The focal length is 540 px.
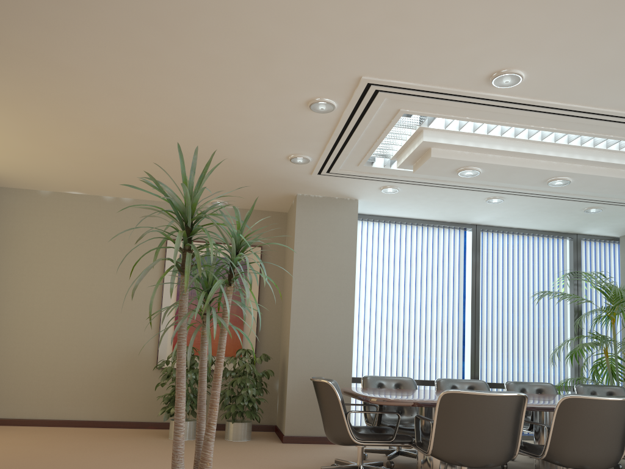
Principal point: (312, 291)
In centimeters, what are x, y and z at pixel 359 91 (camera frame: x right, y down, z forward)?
(36, -150, 405)

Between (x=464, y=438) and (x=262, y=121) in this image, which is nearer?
(x=464, y=438)

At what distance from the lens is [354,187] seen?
636 centimetres

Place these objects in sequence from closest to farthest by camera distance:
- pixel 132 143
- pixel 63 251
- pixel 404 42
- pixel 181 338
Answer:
pixel 181 338, pixel 404 42, pixel 132 143, pixel 63 251

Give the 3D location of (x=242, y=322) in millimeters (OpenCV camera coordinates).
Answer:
(-959, 421, 7320)

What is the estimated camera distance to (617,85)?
3809 millimetres

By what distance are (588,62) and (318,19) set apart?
1.82 meters

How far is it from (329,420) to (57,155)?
4027 mm

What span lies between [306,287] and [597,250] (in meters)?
4.75

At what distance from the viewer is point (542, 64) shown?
11.8 feet

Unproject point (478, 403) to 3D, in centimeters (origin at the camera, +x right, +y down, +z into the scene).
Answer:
(114, 77, 369)

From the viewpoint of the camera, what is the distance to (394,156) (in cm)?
533

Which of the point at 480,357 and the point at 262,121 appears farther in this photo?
the point at 480,357

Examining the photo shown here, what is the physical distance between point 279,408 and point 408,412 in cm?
194

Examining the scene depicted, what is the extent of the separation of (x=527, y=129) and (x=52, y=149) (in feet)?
15.4

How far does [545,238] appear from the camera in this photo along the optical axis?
810 cm

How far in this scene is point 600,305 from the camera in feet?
26.8

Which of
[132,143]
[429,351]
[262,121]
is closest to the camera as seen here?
[262,121]

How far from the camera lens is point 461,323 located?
25.4 feet

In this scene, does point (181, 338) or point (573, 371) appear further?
point (573, 371)

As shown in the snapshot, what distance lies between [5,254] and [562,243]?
786cm

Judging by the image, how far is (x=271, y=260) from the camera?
752 cm

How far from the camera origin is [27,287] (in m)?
6.95
